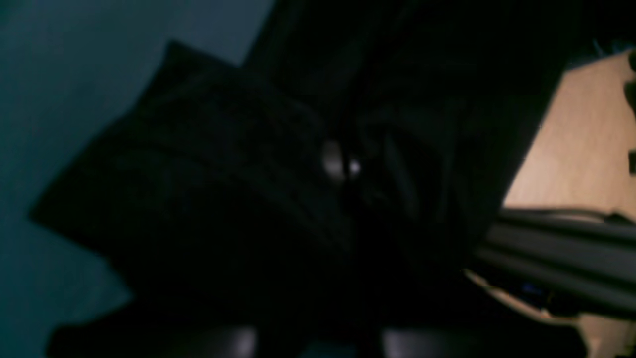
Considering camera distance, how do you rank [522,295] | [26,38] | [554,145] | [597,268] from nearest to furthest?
[26,38] → [597,268] → [522,295] → [554,145]

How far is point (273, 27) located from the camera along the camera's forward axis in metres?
0.163

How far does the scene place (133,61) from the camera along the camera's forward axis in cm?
15.5

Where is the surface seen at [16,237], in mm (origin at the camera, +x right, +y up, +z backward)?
(-173, -31, -148)

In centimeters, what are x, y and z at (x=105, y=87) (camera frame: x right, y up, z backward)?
(-12.5, 5.4, -15.3)

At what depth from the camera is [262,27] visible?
0.545 ft

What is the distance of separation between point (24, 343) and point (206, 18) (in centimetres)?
21.7

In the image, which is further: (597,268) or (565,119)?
(565,119)

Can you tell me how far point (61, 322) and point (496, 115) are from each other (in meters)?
0.301

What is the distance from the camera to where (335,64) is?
0.495ft

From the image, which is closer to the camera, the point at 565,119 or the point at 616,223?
the point at 616,223

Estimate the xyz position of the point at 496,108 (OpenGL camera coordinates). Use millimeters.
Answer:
(119, 51, -185)

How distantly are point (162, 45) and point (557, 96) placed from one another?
5.025ft

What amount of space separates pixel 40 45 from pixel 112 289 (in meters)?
0.143

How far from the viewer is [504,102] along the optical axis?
0.186 metres

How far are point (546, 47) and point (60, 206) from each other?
1.071 ft

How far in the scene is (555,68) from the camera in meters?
0.195

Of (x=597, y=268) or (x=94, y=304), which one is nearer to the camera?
(x=94, y=304)

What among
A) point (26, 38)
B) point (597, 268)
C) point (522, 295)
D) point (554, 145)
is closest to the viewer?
point (26, 38)

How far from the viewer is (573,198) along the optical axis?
1.191m

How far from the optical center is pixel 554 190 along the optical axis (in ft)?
3.839

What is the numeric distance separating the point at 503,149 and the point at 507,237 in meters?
0.143

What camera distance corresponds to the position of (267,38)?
0.525 feet
